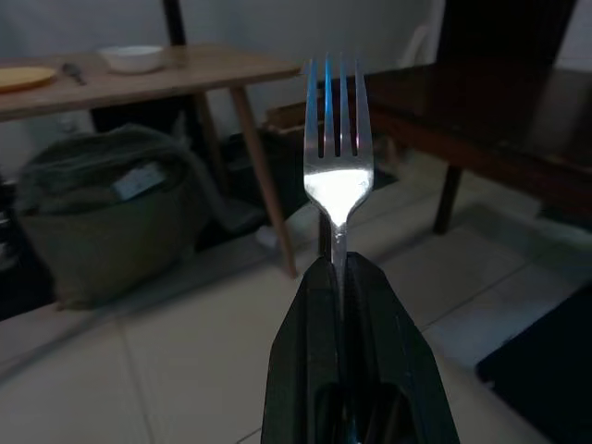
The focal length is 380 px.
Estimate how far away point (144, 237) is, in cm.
101.7
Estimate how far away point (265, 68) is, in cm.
89.2
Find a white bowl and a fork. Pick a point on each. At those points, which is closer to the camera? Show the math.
White bowl: pixel (124, 59), depth ~ 86.5 cm
Fork: pixel (338, 175), depth ~ 11.9 cm
Depths: 11.9 < 86.5
Answer: fork
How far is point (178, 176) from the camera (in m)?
1.06
